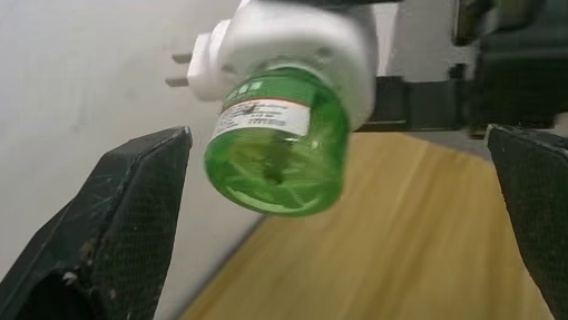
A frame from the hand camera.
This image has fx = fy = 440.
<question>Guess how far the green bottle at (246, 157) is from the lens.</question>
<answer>The camera is 11.7 cm from the green bottle at (246, 157).</answer>
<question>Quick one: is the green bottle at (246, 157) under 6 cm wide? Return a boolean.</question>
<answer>true</answer>
